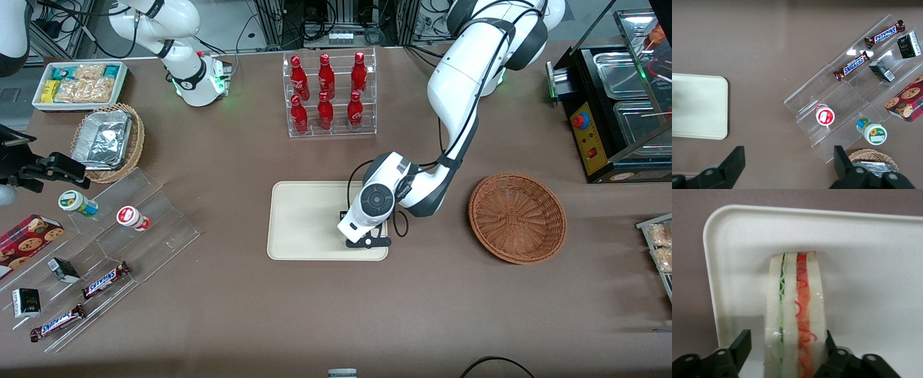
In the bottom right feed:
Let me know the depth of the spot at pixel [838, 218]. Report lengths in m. 0.157 m.
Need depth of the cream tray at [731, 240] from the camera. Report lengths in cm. 15.7 cm.
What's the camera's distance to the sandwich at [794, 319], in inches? 4.8 in.
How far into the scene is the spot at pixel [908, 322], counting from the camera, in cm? 20.6 cm.
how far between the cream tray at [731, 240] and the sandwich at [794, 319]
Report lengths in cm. 10.5 cm.
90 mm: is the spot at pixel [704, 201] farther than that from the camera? Yes.
